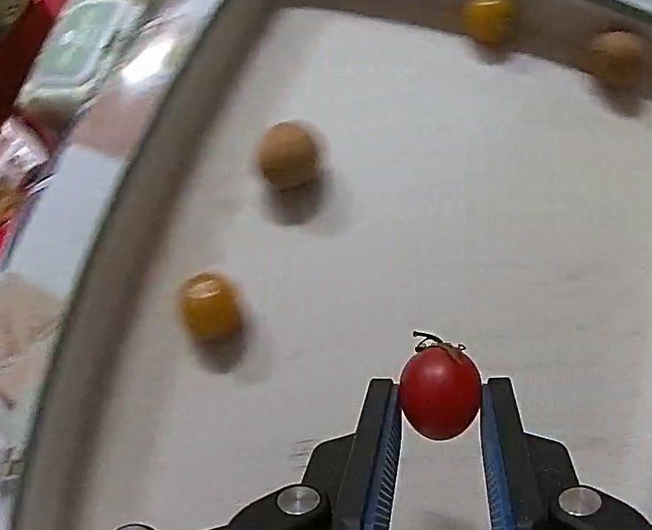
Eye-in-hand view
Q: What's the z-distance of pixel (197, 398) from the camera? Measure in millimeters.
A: Around 187 mm.
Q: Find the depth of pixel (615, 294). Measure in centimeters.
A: Around 18.8 cm.
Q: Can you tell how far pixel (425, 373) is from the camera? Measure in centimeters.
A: Around 11.4 cm.
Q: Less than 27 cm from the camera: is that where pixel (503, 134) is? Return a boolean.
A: True
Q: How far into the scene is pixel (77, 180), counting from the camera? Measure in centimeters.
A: Around 22.6 cm.
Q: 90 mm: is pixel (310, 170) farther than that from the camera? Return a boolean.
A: True
